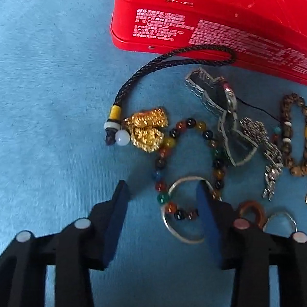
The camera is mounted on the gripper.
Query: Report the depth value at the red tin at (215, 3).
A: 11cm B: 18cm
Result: A: 11cm
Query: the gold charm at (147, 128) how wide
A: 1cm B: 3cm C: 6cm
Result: B: 3cm
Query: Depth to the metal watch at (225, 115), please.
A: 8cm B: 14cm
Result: B: 14cm
